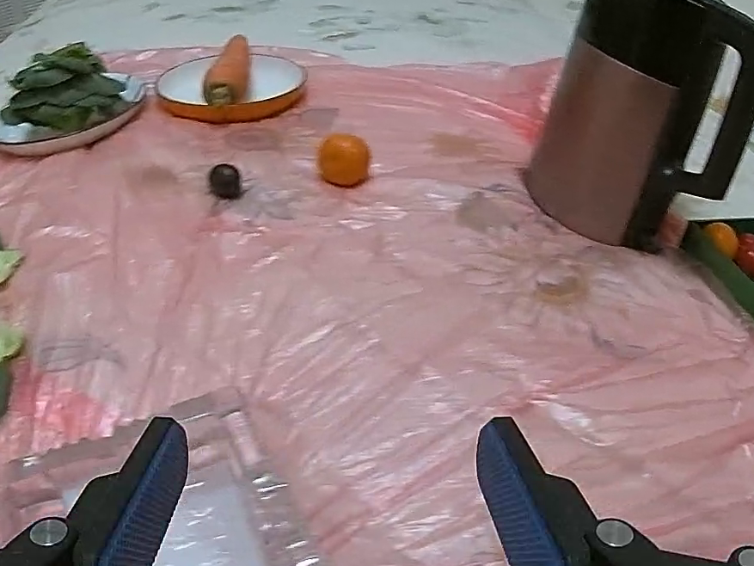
1. Which way would a fan aimed from the kettle at the dark round fruit @ (227, 183) push the air, right or left as seen by the camera?
left
2. Looking at this photo, which side of the kettle holds the orange @ (341, 160), left or right?
left
3. If every pixel's x is replaced by image width minus x, does the dark round fruit @ (227, 183) then sit to the left or right of the orange @ (341, 160)?
right
4. If the screen darkens row by row starting at the bottom, which of the kettle or the orange @ (341, 160) goes dark first?
the orange
5. In pixel coordinates with the origin at the top-left and y increasing downward, which has the smaller y value: the dark round fruit @ (227, 183) or the kettle?
the kettle
